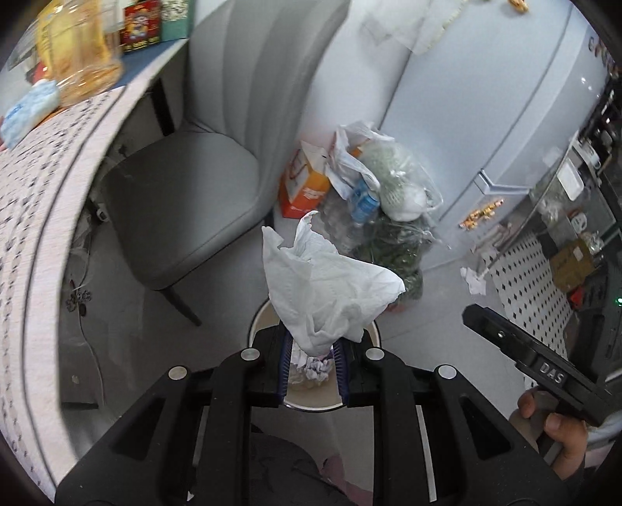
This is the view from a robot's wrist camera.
From the lens, the point at (x=261, y=92) is about 436 millimeters away.
The camera sees the point at (x=176, y=281) at a depth of 429 millimeters.
Relative to the point at (x=399, y=347), the point at (x=503, y=223) is further back by 171 millimeters.
The segment joining the point at (x=247, y=165) and the point at (x=503, y=223) has a length of 1316 millimeters.
From the point at (x=176, y=281) to the point at (x=261, y=92) it is 442 millimeters.
The 3D distance between the point at (x=283, y=203) and the point at (x=126, y=325) comes to 831 millimeters.
